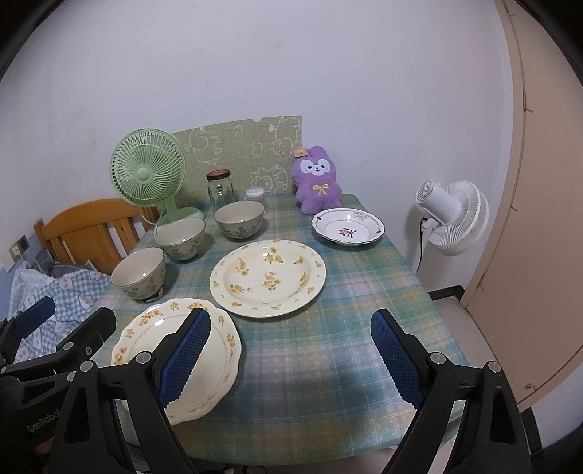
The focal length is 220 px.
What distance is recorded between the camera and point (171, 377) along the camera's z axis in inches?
2.64

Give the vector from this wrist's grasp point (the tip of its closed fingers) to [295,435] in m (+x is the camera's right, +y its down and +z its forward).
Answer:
(0.006, 0.179, 0.066)

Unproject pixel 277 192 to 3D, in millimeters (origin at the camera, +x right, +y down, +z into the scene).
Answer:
(-42, -199, 765)

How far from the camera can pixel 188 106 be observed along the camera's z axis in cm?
56.5

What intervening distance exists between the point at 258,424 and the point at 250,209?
48.7 centimetres

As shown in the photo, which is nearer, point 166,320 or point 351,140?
point 166,320

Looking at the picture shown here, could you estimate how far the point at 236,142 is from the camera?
0.66 meters

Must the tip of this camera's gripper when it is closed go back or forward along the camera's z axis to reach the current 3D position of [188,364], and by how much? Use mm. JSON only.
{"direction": "back", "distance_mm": 46}

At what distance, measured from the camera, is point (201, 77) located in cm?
51.4

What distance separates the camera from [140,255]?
41.0cm

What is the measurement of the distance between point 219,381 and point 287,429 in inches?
4.12

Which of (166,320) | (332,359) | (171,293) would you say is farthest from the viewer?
(171,293)

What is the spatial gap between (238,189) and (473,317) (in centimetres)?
149.3

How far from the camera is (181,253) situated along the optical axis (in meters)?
0.45

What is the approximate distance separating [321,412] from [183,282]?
0.36m

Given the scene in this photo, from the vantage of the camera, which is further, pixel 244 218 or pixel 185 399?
pixel 244 218

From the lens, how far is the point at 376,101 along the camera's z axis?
59.1 centimetres

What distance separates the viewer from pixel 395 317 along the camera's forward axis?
327 mm

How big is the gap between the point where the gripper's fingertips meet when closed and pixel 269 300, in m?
0.25

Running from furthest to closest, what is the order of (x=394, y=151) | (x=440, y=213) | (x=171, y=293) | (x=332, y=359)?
(x=394, y=151) > (x=440, y=213) > (x=171, y=293) > (x=332, y=359)

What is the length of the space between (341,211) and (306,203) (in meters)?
0.10

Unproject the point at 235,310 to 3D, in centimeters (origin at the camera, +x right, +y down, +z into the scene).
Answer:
(-8.1, 9.1, 32.4)

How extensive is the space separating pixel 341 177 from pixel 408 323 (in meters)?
0.57

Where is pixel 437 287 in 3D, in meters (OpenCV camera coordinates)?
(0.897, 0.227, 1.143)

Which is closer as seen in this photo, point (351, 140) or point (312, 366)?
point (312, 366)

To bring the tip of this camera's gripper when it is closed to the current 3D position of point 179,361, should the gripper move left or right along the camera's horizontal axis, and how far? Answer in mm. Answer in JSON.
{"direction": "left", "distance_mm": 46}

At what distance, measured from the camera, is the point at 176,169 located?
486 mm
